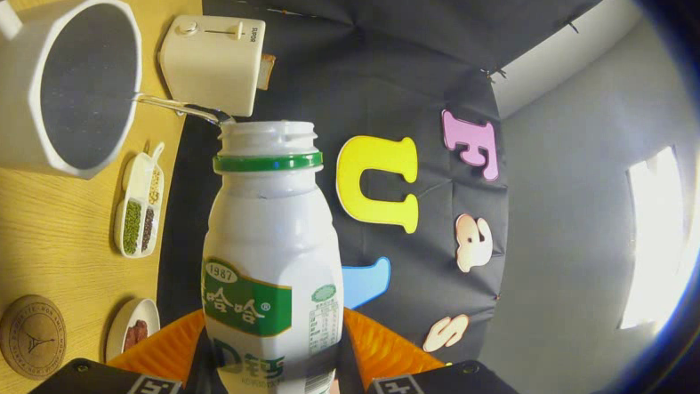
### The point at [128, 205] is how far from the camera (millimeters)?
330

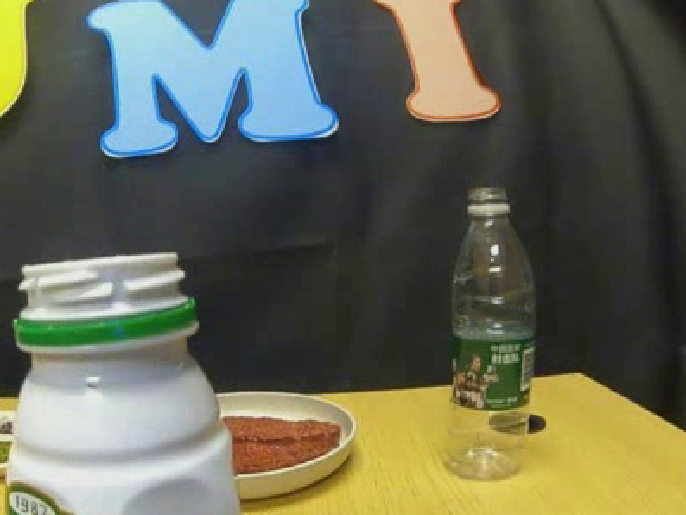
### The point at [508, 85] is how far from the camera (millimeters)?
882

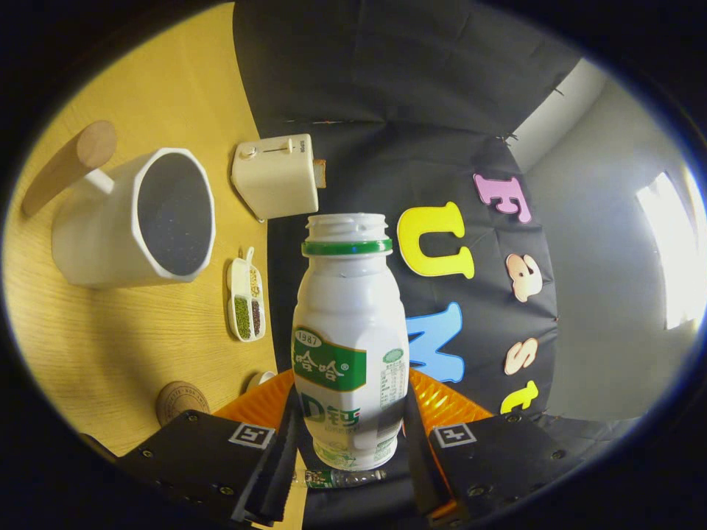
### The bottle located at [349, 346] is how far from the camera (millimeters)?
85

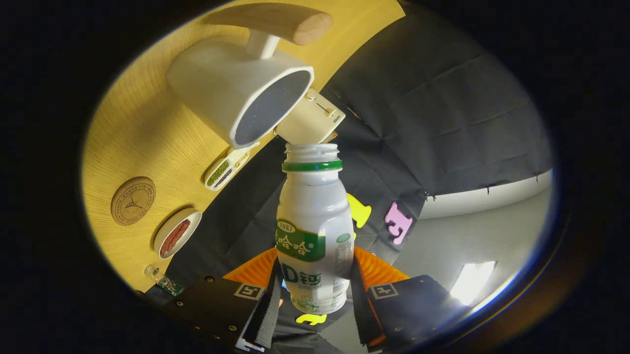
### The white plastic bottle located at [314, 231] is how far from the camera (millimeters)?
86

